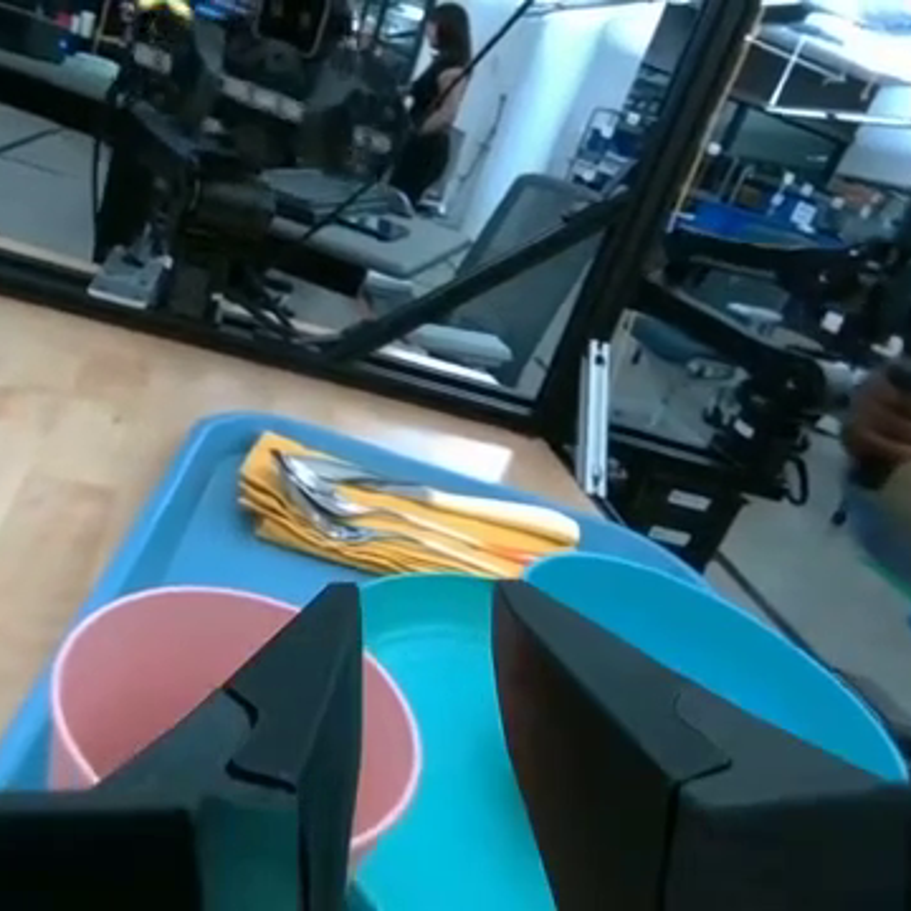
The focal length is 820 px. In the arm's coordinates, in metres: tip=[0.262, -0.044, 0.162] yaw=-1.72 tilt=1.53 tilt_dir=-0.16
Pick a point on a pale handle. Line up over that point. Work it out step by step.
Pale handle: pixel (507, 514)
Going straight down, the gripper lands: below the picture
Error right in the picture ≈ 0.141 m
Error up in the picture ≈ 0.375 m
Picture right, in the arm's axes = (cos(yaw), sin(yaw)) = (cos(-1.72), sin(-1.72)) = (-0.149, -0.989)
Picture up, in the arm's axes = (-sin(yaw), cos(yaw)) = (0.989, -0.149)
Move = error right × picture right + error up × picture up = 0.141 × (-0.149, -0.989) + 0.375 × (0.989, -0.149) = (0.350, -0.195) m
Goal = tip + move = (0.262, -0.044) + (0.350, -0.195) = (0.612, -0.239) m
Length of the move = √(0.350² + (-0.195)²) = 0.401 m
Lined up to begin with (within 0.02 m)? 0.401 ≥ 0.02, so no
